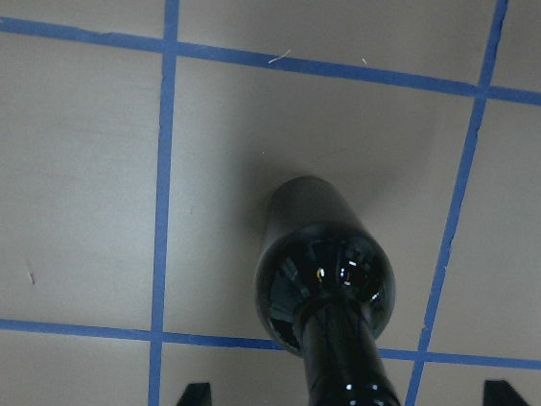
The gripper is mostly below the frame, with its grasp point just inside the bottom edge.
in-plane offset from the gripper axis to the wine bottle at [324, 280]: Left by 6 mm, up by 31 mm
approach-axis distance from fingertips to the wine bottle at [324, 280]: 42 mm
